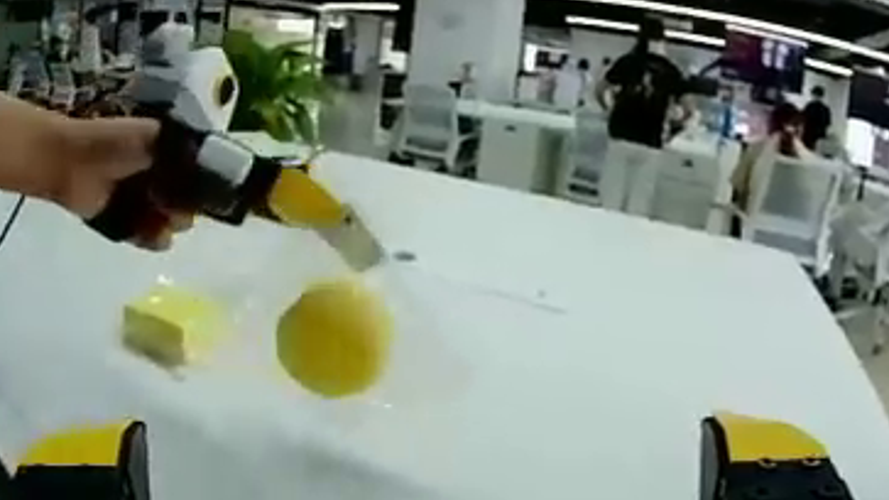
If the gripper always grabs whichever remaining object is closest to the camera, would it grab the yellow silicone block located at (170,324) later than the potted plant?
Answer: No.
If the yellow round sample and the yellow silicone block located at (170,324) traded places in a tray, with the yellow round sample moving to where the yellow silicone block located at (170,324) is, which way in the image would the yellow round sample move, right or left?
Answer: Left.
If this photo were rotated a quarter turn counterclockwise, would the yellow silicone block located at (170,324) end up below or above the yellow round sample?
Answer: Below.
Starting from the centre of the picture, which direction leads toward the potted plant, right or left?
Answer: Left.
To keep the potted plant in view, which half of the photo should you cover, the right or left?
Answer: Right.
